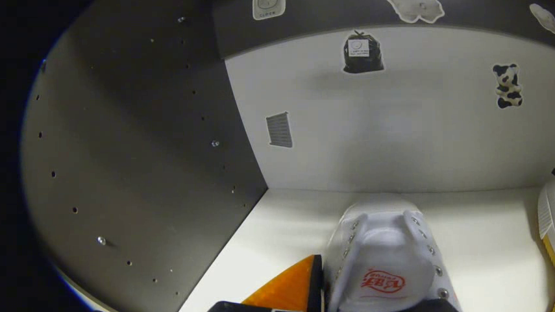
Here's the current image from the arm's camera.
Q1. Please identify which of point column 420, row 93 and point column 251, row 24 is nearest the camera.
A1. Point column 420, row 93

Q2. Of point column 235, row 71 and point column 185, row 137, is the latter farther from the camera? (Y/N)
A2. N

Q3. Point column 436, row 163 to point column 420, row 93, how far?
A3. 8.8 centimetres

